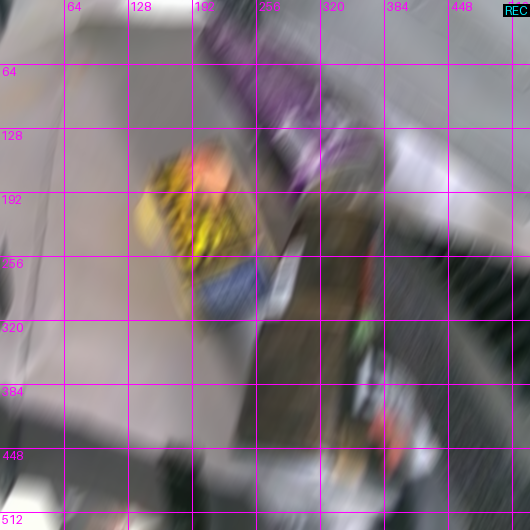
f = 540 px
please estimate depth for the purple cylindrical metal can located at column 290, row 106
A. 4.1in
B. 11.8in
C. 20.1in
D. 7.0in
B.

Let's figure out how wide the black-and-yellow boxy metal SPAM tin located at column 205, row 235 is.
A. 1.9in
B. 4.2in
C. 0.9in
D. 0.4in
A.

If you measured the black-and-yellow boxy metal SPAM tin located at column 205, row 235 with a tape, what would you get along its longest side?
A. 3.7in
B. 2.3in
A.

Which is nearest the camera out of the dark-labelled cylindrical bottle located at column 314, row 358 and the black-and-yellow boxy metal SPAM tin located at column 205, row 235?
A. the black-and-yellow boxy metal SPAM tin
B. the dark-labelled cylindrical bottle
B.

